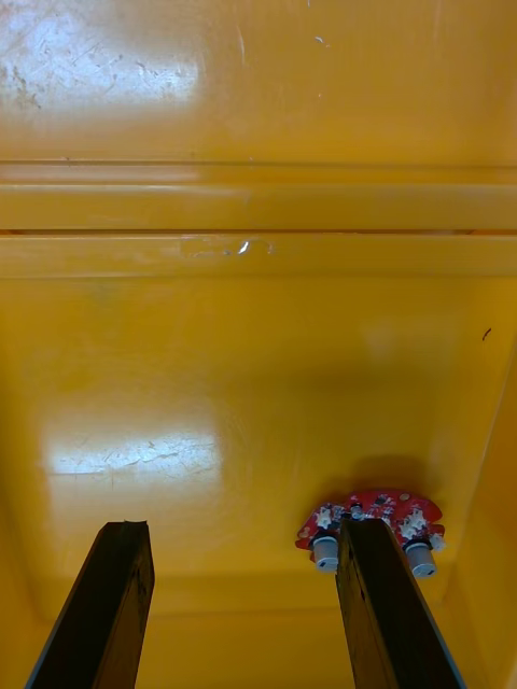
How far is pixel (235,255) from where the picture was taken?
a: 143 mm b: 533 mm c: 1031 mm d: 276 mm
a
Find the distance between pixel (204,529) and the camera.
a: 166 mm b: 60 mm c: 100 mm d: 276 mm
d
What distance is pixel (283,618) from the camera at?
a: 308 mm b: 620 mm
a
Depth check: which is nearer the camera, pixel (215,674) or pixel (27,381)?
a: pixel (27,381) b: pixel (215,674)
a
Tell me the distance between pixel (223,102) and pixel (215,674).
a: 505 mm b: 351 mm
b
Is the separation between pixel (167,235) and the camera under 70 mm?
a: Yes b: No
b
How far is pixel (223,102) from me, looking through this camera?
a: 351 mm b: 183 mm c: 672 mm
b
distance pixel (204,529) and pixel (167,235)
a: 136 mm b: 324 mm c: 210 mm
c
